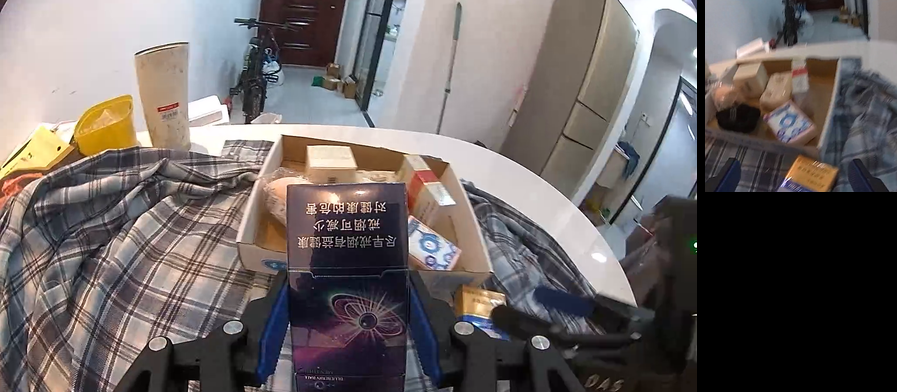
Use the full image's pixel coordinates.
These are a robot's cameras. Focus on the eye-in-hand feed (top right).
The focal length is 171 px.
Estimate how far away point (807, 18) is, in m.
2.56
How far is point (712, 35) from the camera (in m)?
1.09
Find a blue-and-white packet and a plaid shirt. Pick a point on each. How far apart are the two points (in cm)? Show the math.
Blue-and-white packet: pixel (790, 123), depth ≈ 23.9 cm
Plaid shirt: pixel (890, 130), depth ≈ 20.7 cm
Offset in the image plane ≈ 13.8 cm
Depth offset = 23.9 - 20.7 = 3.2 cm
Straight-line distance = √(offset in the image plane² + depth offset²) = √(13.8² + 3.2²) = 14.2 cm
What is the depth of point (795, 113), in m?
0.25
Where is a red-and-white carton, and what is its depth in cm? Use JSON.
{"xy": [800, 77], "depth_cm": 25.2}
